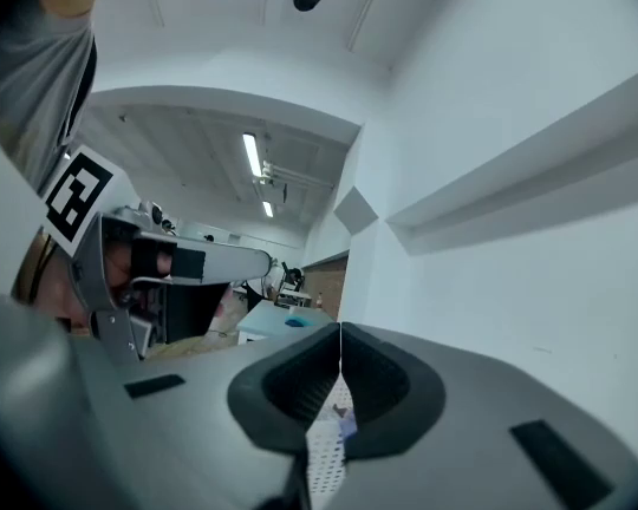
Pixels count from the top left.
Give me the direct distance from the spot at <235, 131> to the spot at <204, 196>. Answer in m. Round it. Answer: 3.7 m
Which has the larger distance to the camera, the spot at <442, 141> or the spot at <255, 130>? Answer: the spot at <255, 130>
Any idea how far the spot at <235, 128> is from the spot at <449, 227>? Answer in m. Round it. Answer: 3.5 m
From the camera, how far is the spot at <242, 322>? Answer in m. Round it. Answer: 1.1 m
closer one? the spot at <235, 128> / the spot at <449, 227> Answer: the spot at <449, 227>
